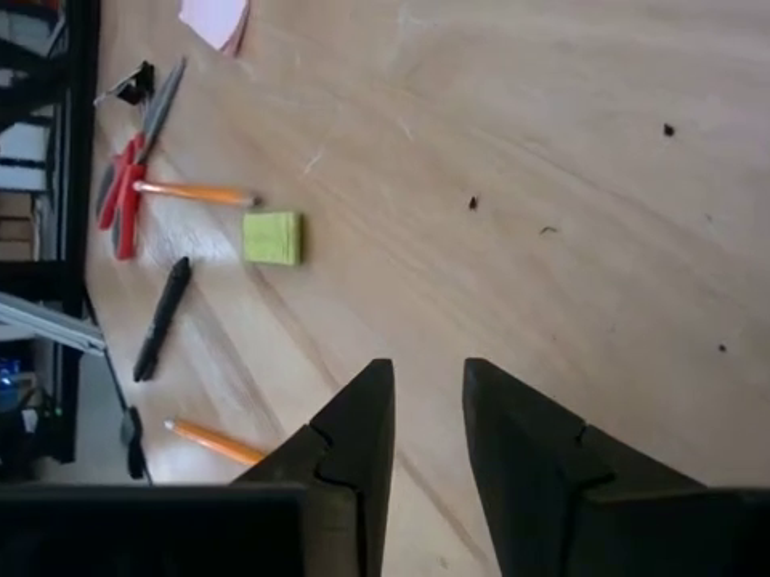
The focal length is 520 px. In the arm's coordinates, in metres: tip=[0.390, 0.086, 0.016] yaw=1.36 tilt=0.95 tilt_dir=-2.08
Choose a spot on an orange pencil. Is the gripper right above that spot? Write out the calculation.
Orange pencil: pixel (186, 430)
Where the gripper would land: (509, 361)
Offset right in the picture ≈ -0.218 m
Offset up in the picture ≈ -0.085 m
Picture right, in the arm's axes = (cos(yaw), sin(yaw)) = (cos(1.36), sin(1.36)) = (0.209, 0.978)
Picture up, in the arm's axes = (-sin(yaw), cos(yaw)) = (-0.978, 0.209)
Move = offset right × picture right + offset up × picture up = -0.218 × (0.209, 0.978) + (-0.085) × (-0.978, 0.209) = (0.038, -0.231) m
Target = tip + move = (0.390, 0.086) + (0.038, -0.231) = (0.428, -0.145) m
Length of the move = √(0.038² + (-0.231)²) = 0.234 m
Lined up (within 0.02 m)? 0.234 ≥ 0.02, so no
